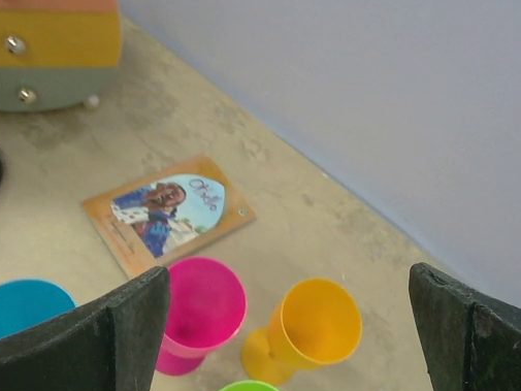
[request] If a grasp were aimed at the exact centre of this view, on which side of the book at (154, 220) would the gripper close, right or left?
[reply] right
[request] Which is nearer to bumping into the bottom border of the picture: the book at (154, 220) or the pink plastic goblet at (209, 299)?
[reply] the pink plastic goblet
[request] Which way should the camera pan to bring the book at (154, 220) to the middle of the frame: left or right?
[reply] left
